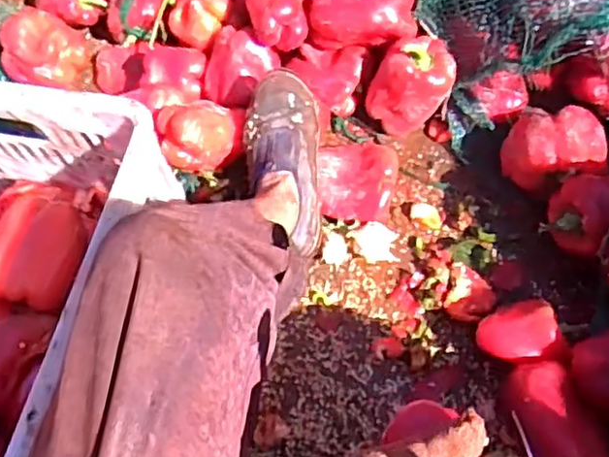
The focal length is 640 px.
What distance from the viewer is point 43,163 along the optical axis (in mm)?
666

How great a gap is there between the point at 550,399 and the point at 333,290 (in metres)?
0.27

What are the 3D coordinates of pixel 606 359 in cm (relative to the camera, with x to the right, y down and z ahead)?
(29.3, 12.7, 62.0)

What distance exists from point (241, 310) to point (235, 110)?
0.51 meters

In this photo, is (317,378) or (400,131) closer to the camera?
(317,378)

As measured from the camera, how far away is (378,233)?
0.76 m

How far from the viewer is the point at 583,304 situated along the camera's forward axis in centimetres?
73.4

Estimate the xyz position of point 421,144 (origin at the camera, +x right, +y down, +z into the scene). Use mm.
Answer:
(157, -114, 862)

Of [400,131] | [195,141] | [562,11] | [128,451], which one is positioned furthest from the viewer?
[400,131]

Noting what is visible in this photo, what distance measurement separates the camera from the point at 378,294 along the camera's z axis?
0.77 m

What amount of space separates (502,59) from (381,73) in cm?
14.6

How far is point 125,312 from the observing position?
334 mm

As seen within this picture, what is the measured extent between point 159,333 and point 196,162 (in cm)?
48.9

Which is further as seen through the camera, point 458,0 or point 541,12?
point 458,0

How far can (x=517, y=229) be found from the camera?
781 mm

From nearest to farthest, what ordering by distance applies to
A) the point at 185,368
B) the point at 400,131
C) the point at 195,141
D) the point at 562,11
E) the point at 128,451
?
1. the point at 128,451
2. the point at 185,368
3. the point at 562,11
4. the point at 195,141
5. the point at 400,131

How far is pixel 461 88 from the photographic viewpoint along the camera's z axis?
0.80m

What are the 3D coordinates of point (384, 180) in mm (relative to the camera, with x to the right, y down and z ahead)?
(99, -59, 793)

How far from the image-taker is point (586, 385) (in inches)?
24.84

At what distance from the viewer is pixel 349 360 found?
732mm

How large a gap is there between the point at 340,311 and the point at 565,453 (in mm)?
284

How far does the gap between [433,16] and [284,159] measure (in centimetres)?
27.3

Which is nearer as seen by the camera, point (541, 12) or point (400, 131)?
point (541, 12)
